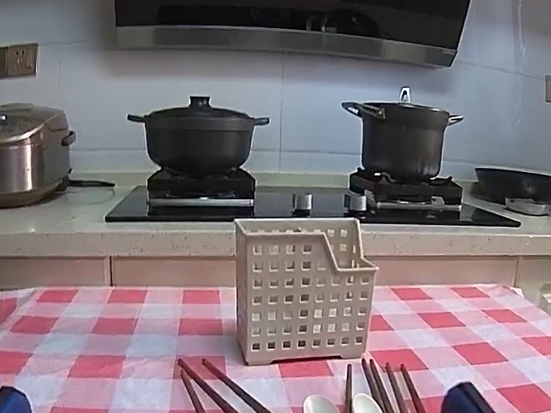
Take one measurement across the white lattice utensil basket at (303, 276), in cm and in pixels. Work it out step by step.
True span ~ 14.9 cm
Edges: (237, 292), (372, 289)
Span in the image = sqrt((372 - 237)**2 + (292 - 289)**2) = 135 px
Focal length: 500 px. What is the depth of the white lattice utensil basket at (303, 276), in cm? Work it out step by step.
Distance from the camera = focal length * true span / span in the image = 500 * 14.9 / 135 = 55.2 cm
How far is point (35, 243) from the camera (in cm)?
74.5
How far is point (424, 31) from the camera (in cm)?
115.2
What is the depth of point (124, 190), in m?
1.16
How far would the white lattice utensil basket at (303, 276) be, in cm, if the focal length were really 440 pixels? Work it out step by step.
Distance from the camera = focal length * true span / span in the image = 440 * 14.9 / 135 = 48.6 cm
